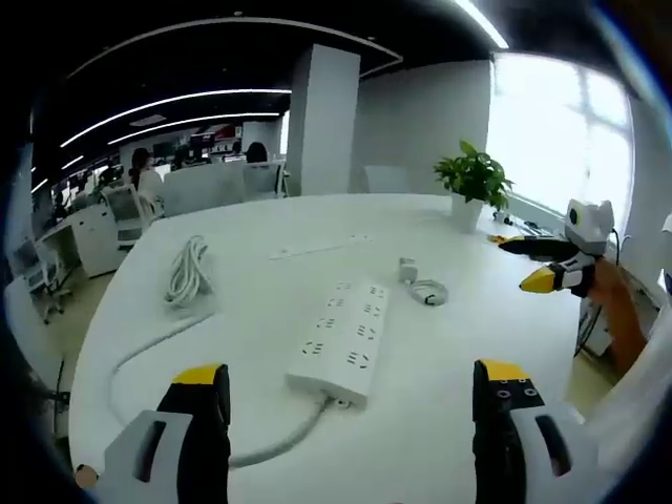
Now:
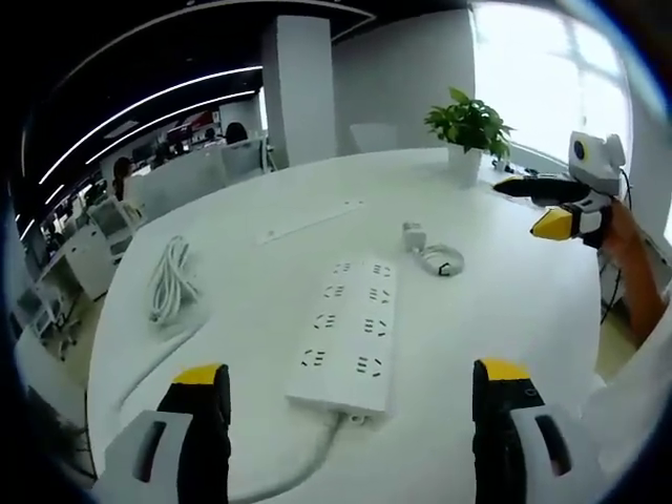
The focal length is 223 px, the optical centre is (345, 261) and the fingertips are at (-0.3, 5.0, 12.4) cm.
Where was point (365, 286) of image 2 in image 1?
[362, 301]
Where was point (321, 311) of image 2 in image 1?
[323, 315]
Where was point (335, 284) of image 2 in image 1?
[337, 297]
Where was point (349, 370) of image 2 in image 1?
[341, 360]
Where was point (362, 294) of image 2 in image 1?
[358, 307]
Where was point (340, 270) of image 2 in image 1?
[342, 287]
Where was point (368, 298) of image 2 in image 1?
[362, 311]
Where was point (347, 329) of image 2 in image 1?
[343, 330]
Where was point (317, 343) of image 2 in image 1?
[317, 338]
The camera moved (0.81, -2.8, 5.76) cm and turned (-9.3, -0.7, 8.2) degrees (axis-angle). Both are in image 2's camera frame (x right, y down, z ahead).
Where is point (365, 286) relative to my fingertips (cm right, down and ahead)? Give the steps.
Match in image 1: (362, 301)
Lens distortion: small
With the camera's turn undone = (362, 301) rotated by (9.3, 0.7, -8.2) degrees = (367, 262)
Disparity in y = 262 - 286 = -24 px
Pixels from centre = 262 - 261 = 1 px
Depth = (focal length * move down - pixels from centre * move ahead) / disparity = (223 * (-2.8) - 1 * 5.76) / (-24) = (-624.4 - 5.76) / (-24) = -630.16 / (-24) = 26.3 cm
Right of the camera ≈ 2.5 cm
Down from the camera ≈ 2.9 cm
From the fingertips = (right, down, depth) - fingertips = (2.5, 2.9, 26.3) - (-0.3, 5.0, 12.4) = (2.8, -2.1, 13.9) cm
If I closed now, would that point be between the fingertips? no
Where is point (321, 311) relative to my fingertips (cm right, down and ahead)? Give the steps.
Match in image 1: (323, 315)
Lens distortion: small
With the camera's turn undone = (323, 315) rotated by (9.3, 0.7, -8.2) degrees = (331, 280)
Disparity in y = 280 - 311 = -31 px
Pixels from centre = 280 - 261 = 19 px
Depth = (focal length * move down - pixels from centre * move ahead) / disparity = (223 * (-2.8) - 19 * 5.76) / (-31) = (-624.4 - 109.44) / (-31) = -733.84 / (-31) = 23.7 cm
Right of the camera = (x - centre x) * depth / focal length = (321 - 345) * 23.7 / 223 = -2.6 cm
Down from the camera = (y - centre y) * depth / focal length = (311 - 261) * 23.7 / 223 = 5.3 cm
From the fingertips = (right, down, depth) - fingertips = (-2.6, 5.3, 23.7) - (-0.3, 5.0, 12.4) = (-2.3, 0.3, 11.3) cm
If I closed now, would that point be between the fingertips? no
